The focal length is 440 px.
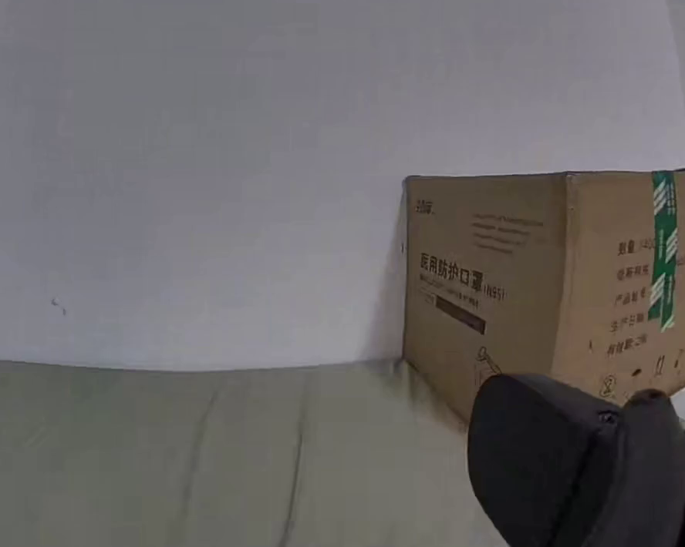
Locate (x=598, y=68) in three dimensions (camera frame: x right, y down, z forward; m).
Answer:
(0.915, -0.611, 1.252)

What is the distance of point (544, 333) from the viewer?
2.212 ft

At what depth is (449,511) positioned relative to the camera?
61.7 cm

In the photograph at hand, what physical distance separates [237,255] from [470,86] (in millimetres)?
798

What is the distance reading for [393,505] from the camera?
2.091 ft

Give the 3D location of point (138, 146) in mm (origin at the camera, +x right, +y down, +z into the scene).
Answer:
(-495, -304, 955)

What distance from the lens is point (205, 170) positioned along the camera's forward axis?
101.3cm

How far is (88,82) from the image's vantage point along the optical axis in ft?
2.902

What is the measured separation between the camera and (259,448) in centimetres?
77.4

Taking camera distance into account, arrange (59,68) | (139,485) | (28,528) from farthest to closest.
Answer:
(59,68), (139,485), (28,528)

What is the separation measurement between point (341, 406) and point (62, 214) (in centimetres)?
82.0

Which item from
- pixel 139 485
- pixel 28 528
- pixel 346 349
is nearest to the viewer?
pixel 28 528

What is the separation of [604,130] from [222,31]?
1256mm

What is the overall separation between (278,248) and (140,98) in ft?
1.698

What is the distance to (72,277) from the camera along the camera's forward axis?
3.196ft

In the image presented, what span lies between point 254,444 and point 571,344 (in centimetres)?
56.6

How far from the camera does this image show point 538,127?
4.023ft

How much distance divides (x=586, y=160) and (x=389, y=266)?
75.3 cm

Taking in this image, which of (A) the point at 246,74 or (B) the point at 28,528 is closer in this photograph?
(B) the point at 28,528

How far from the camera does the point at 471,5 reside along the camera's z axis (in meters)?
1.108

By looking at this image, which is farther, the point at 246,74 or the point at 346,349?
the point at 346,349

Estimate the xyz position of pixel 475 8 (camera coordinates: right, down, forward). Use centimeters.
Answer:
(43.9, -73.9, 111.2)
